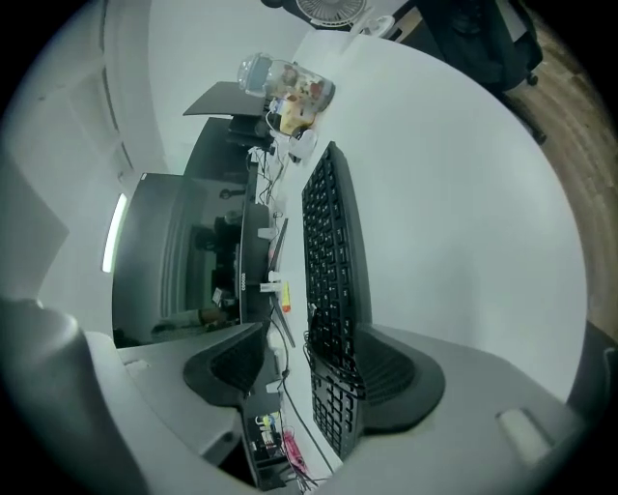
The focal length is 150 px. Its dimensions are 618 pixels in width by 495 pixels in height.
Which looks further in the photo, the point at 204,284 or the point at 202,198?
the point at 202,198

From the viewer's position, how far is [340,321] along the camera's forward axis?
14.6 cm

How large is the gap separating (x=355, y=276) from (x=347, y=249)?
0.029m

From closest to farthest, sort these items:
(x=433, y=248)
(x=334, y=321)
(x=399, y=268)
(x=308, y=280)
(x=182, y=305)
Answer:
(x=433, y=248)
(x=399, y=268)
(x=334, y=321)
(x=308, y=280)
(x=182, y=305)

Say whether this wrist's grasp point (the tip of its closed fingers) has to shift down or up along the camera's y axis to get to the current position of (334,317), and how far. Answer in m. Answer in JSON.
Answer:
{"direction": "down", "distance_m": 0.025}

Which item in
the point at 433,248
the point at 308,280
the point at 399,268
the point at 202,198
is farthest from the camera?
the point at 202,198

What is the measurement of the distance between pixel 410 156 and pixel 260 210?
1.728 feet

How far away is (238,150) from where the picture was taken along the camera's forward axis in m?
0.773

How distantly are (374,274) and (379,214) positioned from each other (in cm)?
6.4

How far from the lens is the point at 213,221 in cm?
36.6

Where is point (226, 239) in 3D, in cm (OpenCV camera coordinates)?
(-23.2, -2.7, 37.3)

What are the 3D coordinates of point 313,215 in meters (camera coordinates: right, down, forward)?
(0.006, -0.053, 0.222)

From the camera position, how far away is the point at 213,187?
1.275ft

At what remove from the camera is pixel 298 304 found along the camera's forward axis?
1.035 feet

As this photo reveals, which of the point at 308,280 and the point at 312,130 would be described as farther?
the point at 312,130

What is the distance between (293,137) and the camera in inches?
11.31

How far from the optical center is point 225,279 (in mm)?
345

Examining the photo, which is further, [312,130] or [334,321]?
[312,130]

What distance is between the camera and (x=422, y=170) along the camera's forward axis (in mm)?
99

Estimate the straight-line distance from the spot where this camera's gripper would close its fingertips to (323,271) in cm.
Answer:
8.5

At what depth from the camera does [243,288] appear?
357 millimetres

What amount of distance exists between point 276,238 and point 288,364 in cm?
40.4

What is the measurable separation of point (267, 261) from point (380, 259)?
0.431m

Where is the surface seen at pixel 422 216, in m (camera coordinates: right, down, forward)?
(0.095, -0.028, 0.103)

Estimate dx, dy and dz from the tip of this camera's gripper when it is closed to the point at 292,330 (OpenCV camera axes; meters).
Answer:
(-0.038, 0.155, 0.237)

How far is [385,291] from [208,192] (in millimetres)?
503

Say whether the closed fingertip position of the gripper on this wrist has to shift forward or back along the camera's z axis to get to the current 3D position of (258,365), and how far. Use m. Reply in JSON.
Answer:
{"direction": "back", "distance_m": 0.029}
